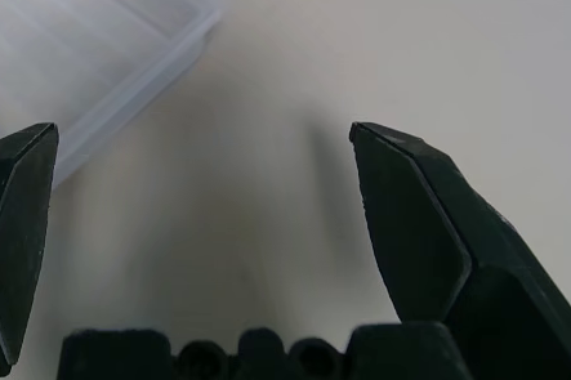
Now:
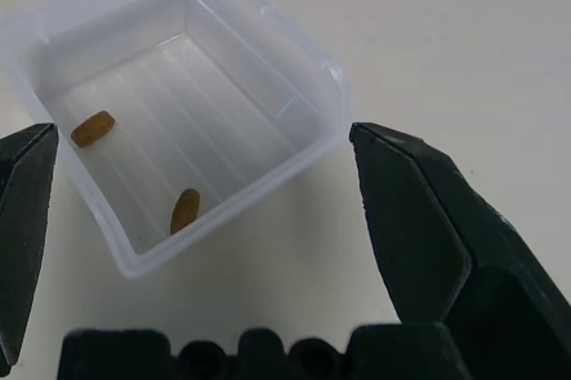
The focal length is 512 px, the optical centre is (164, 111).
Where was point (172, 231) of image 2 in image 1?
hidden
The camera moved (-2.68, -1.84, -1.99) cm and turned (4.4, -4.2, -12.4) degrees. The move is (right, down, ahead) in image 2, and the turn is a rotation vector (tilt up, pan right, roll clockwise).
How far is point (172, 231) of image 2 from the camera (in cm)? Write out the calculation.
In image 1: hidden, so can't triangulate
Estimated depth ≈ 17.0 cm
